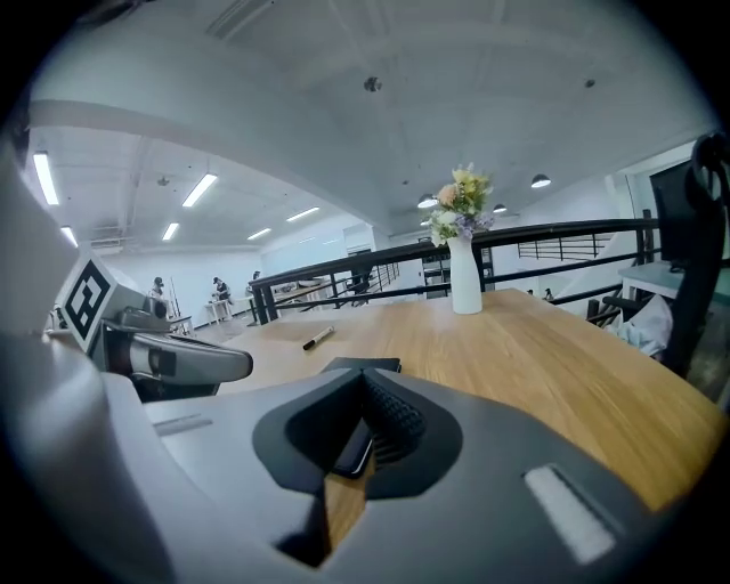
> Is the spot at column 461, row 318 more remote from the camera than the spot at column 373, row 189?
No.
> Could you estimate how far the spot at column 381, row 156 is from the camera? I need it in cm.
Around 325 centimeters.
> How far off is the spot at column 298, row 357 from whoever took this picture? I need it in cm.
42 centimeters, roughly.
> Distance of the spot at column 262, row 381 from the lens? I need it in cm.
The depth is 32 centimeters.
> How far away does the spot at column 412, row 274 sit from the point where this was shot? I need it in cm.
Approximately 693 centimeters.
> Give an estimate of the distance between the spot at column 262, row 381 and the spot at column 298, row 357. I need it in cm.
It's about 12 centimeters.
